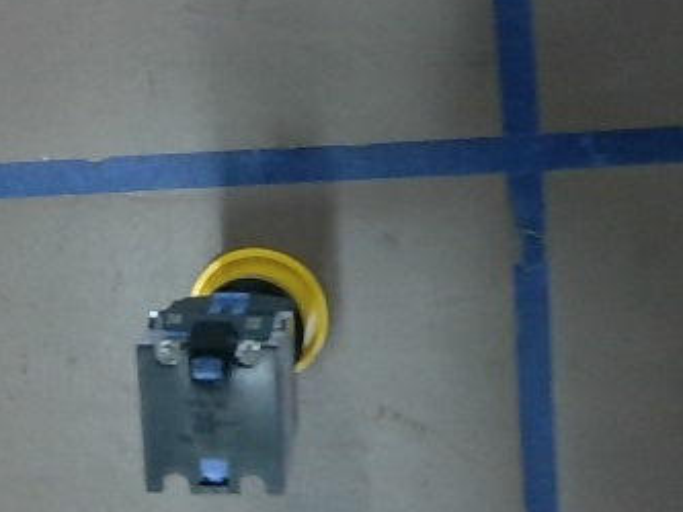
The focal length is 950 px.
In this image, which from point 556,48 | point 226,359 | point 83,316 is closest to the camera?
point 226,359

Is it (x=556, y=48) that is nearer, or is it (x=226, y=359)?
(x=226, y=359)

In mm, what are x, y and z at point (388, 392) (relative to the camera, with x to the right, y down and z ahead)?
(13, 39, 276)

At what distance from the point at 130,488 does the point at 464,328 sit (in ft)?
0.36

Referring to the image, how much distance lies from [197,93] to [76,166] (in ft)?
0.13

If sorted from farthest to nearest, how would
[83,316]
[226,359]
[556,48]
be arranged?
[83,316] > [556,48] > [226,359]

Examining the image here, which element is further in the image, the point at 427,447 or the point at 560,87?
the point at 427,447

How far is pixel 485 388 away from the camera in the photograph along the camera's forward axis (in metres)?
0.27

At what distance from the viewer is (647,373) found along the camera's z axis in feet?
0.89

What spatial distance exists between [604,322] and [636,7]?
8.7 centimetres

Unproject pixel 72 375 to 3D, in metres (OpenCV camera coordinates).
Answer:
(-0.079, 0.035, 0.279)

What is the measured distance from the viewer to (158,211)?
26.8 centimetres

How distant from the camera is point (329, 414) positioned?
27.8 centimetres

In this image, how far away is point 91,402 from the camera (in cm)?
28.1

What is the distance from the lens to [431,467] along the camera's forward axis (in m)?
0.28

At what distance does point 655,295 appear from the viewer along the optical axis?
266 millimetres

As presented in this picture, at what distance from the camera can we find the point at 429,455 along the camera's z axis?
0.916 ft

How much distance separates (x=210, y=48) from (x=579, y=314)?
126mm

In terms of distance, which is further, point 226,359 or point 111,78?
point 111,78

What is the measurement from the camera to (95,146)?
0.867ft

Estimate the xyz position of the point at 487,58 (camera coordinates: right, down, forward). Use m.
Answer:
(0.039, -0.053, 0.254)

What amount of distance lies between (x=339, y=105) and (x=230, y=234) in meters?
0.05

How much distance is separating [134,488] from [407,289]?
0.10m
